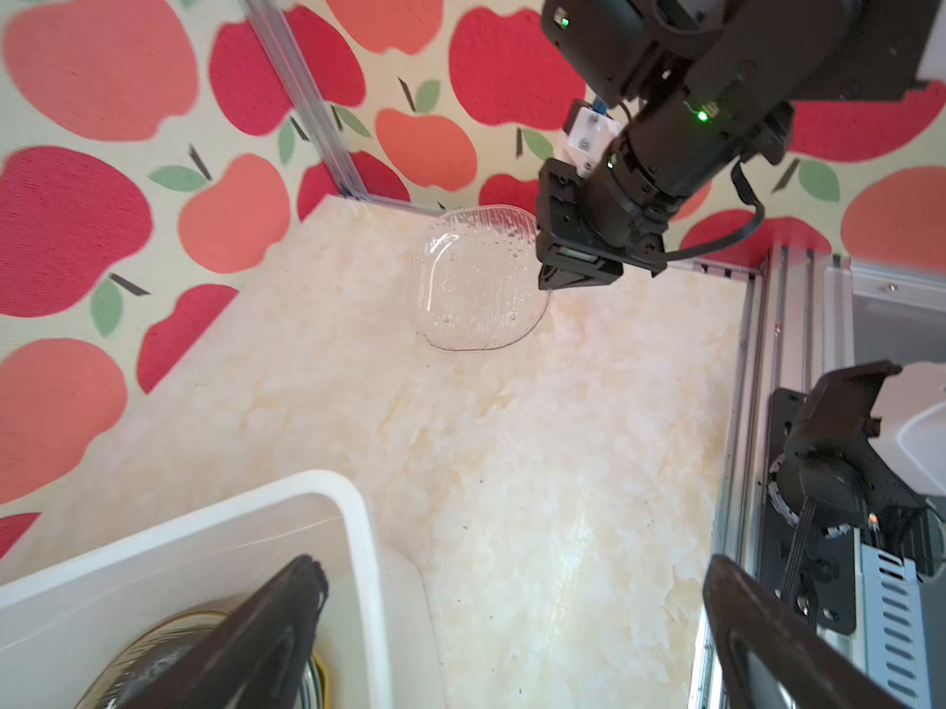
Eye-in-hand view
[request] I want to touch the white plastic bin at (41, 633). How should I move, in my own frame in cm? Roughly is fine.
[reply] left by 32 centimetres / down by 20 centimetres / forward by 11 centimetres
